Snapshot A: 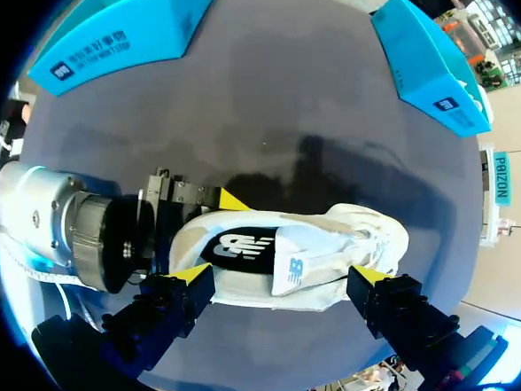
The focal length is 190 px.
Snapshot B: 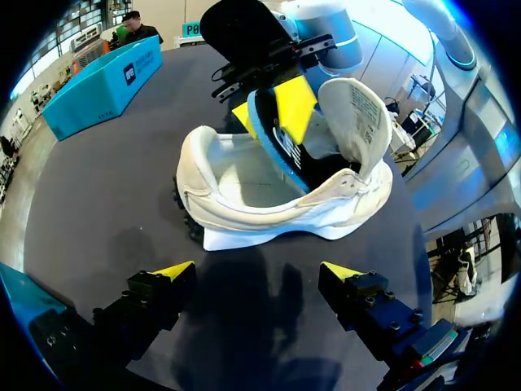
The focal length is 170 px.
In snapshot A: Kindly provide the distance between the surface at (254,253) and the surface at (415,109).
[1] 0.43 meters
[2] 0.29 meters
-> [1]
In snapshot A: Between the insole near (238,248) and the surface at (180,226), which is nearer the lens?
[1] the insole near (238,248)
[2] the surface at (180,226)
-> [1]
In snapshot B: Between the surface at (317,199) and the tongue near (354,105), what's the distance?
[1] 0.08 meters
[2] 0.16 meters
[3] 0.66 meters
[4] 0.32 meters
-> [1]
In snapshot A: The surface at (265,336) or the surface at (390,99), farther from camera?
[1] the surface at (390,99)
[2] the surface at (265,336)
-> [1]
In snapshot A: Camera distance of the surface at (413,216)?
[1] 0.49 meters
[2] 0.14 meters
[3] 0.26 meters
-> [3]
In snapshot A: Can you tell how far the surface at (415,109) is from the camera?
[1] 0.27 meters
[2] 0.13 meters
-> [1]
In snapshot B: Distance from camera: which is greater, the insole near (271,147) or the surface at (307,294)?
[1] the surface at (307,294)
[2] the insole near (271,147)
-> [1]
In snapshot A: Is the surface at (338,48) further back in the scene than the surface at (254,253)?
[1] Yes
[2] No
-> [1]
